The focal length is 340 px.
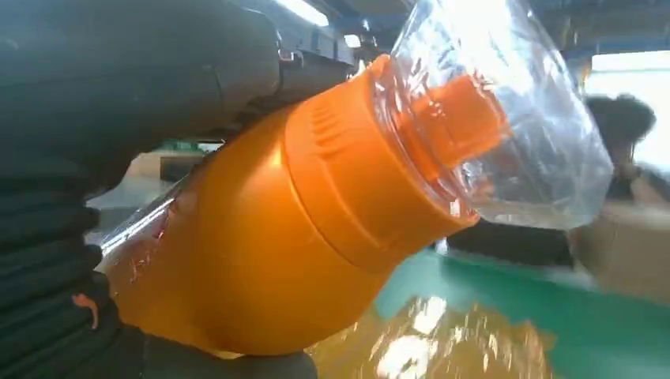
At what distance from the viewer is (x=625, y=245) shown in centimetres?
55.3

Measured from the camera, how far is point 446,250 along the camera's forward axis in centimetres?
70.9

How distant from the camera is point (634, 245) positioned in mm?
548

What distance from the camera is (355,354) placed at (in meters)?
0.315

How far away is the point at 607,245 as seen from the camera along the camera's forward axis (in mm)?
563

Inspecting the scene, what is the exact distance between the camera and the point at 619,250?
0.556 m

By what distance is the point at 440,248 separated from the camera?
0.712 meters
